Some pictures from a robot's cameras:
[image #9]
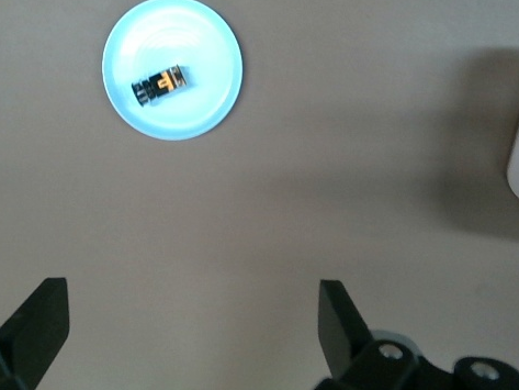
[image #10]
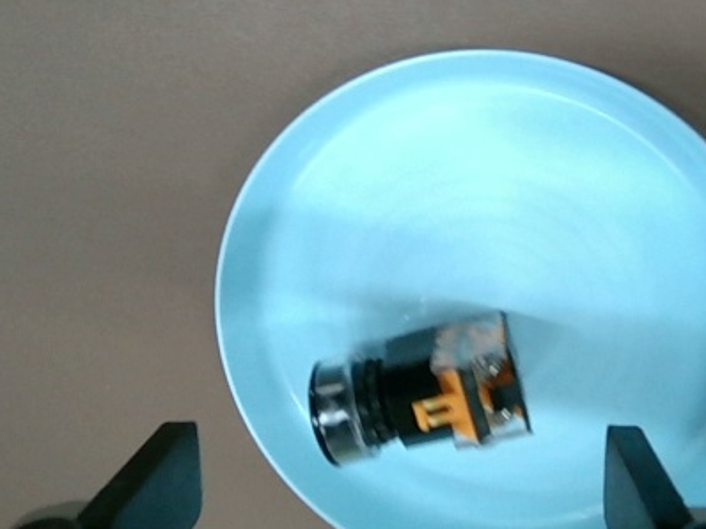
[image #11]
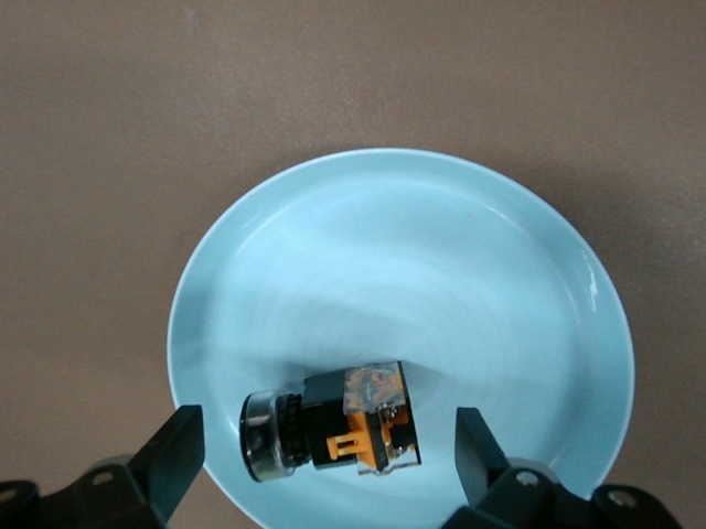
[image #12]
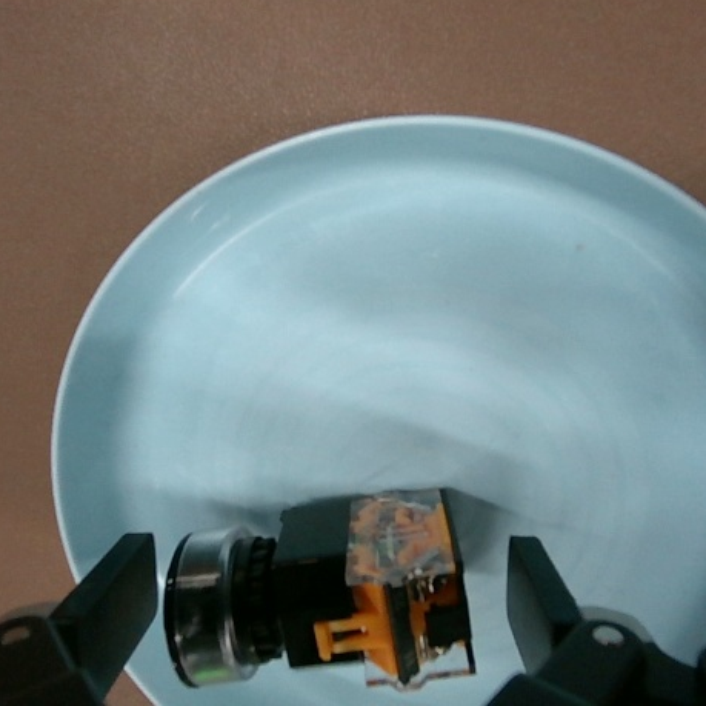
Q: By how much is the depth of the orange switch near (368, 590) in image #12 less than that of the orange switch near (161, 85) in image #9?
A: 41.6 cm
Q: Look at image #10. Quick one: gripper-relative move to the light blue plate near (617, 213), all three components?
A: right: 6.4 cm, up: 5.4 cm and forward: 5.6 cm
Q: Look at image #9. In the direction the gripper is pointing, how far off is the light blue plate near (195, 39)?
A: 41.1 cm
